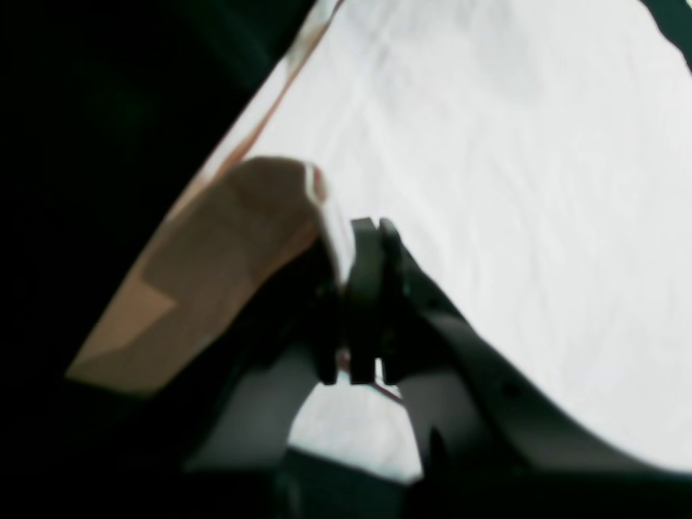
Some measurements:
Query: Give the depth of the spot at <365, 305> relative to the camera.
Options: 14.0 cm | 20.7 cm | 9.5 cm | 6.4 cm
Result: 9.5 cm
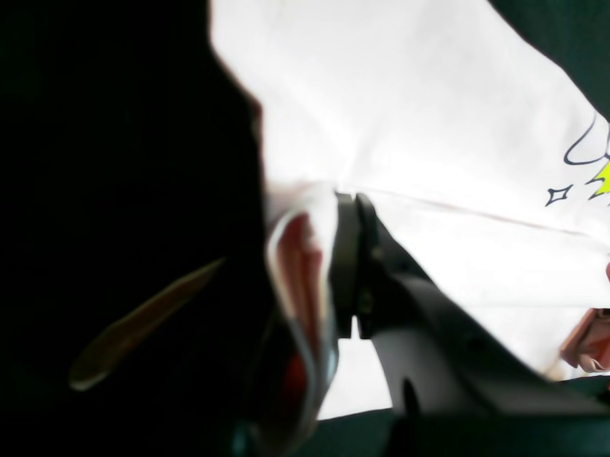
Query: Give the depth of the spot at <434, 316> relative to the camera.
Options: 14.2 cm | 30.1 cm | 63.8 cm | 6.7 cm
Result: 6.7 cm
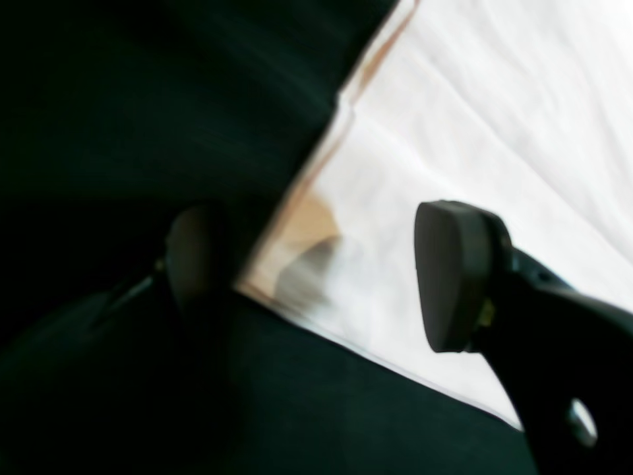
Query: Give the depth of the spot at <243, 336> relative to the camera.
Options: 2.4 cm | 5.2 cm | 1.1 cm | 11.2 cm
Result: 11.2 cm
